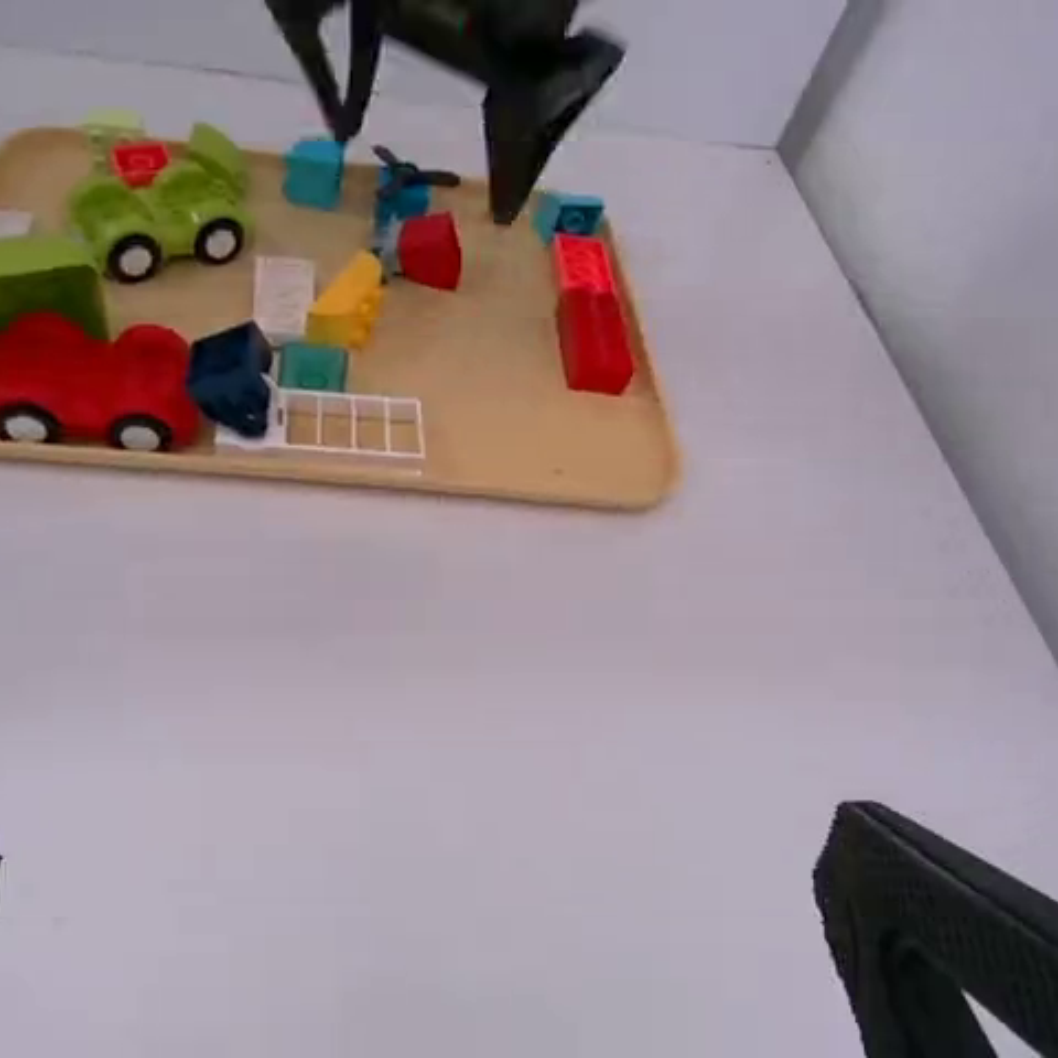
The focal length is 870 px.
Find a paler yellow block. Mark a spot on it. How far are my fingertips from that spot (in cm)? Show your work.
Where the fingertips would meet: pixel (414, 856), depth: about 9.5 cm
Paler yellow block: pixel (344, 314), depth: about 43.4 cm
Forward = object depth - fingertip depth = 43.4 - 9.5 = 33.9 cm
Right of the fingertips: about -3.2 cm
Down from the fingertips: about -14.8 cm
Total distance = sqrt(forward^2 + right^2 + down^2) = sqrt(33.9^2 + (-3.2)^2 + (-14.8)^2) = 37.1 cm
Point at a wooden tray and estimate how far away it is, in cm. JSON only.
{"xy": [510, 435], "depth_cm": 44.1}
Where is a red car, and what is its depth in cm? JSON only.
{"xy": [49, 384], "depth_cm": 36.7}
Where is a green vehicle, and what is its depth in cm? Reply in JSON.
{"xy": [188, 214], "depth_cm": 46.9}
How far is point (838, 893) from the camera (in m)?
0.091
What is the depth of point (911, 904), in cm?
7.8
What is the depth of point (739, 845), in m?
0.330
